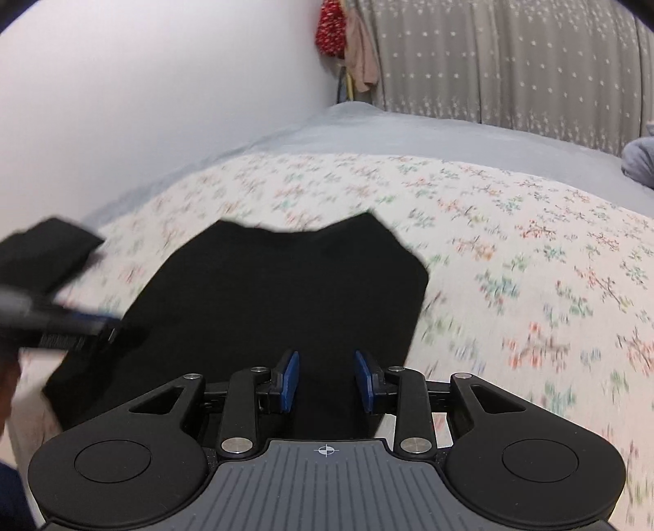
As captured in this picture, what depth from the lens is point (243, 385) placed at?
0.086 m

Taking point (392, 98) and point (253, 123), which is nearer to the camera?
point (253, 123)

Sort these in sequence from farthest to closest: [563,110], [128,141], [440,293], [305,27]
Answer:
[305,27] > [563,110] > [128,141] > [440,293]

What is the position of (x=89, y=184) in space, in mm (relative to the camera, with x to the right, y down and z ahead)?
(-1037, -431, 969)

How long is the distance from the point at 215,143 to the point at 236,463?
68.67 inches

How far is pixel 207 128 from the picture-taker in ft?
4.564

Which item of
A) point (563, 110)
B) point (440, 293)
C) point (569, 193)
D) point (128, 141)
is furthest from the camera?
point (563, 110)

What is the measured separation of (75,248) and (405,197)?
59.4 centimetres

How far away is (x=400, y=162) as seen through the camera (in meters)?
0.635

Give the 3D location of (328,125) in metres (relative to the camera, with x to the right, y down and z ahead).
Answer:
(-0.003, -0.646, 1.126)

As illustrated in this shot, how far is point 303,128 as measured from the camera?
1121 mm

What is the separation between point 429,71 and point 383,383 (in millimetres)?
2318

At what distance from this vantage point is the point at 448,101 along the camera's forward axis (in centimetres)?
176.1

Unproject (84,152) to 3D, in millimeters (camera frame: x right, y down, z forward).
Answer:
(-1042, -559, 899)

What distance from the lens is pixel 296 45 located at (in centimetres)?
164.9

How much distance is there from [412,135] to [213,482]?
104.8cm

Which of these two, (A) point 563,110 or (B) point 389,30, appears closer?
(A) point 563,110

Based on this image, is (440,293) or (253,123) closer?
(440,293)

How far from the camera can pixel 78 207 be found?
954mm

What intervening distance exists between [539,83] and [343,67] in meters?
1.477

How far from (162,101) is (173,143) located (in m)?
0.234

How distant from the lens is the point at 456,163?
2.013ft

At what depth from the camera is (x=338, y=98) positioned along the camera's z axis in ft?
7.021
